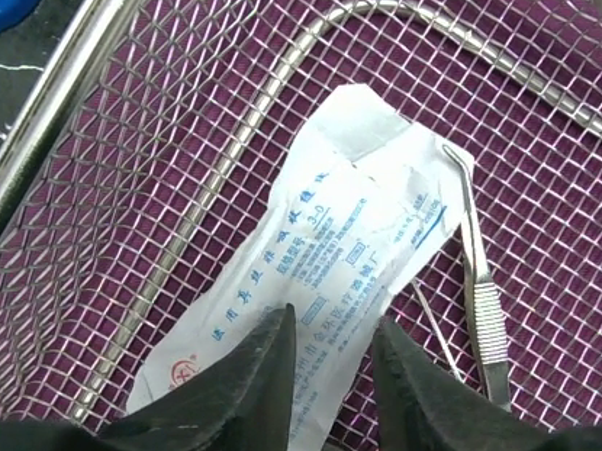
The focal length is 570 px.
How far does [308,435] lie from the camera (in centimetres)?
15.3

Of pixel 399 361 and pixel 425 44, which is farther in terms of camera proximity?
pixel 425 44

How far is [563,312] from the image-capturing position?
0.502 feet

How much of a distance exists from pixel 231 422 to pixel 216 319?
7.3cm

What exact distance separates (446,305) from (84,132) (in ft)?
0.328

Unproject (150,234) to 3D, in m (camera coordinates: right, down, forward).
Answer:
(-0.040, 0.002, 0.155)

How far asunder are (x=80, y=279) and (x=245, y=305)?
43 millimetres

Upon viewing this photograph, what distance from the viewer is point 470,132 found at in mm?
153

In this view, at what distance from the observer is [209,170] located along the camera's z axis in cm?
15.4

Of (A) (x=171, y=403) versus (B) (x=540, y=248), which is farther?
(B) (x=540, y=248)

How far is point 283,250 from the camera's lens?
0.143m

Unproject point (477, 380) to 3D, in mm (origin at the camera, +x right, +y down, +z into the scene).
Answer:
(50, 43, 154)

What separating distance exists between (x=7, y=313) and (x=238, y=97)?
0.075 m

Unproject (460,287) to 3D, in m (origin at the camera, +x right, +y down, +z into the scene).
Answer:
(0.044, 0.017, 0.153)

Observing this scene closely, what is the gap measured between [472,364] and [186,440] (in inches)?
4.17

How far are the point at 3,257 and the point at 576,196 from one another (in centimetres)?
13.8

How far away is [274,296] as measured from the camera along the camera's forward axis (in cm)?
14.4

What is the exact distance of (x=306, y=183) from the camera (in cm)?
14.1

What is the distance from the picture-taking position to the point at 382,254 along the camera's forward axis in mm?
139

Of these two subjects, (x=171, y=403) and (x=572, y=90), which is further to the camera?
(x=572, y=90)

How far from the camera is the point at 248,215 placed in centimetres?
15.4
